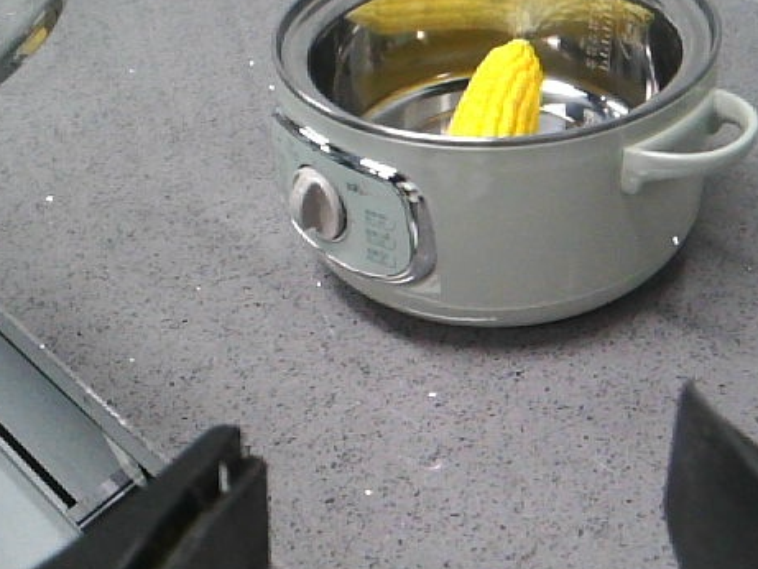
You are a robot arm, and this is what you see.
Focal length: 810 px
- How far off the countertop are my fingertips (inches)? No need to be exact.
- about 9 inches
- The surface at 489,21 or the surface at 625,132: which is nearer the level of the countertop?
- the surface at 489,21
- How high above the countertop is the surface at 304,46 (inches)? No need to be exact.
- about 5 inches
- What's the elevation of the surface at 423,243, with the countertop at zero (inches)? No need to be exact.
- about 3 inches
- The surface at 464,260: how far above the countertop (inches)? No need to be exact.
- about 3 inches
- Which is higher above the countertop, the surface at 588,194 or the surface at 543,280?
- the surface at 588,194
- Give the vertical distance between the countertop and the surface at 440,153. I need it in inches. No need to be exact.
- about 5 inches
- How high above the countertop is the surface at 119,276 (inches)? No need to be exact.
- about 0 inches
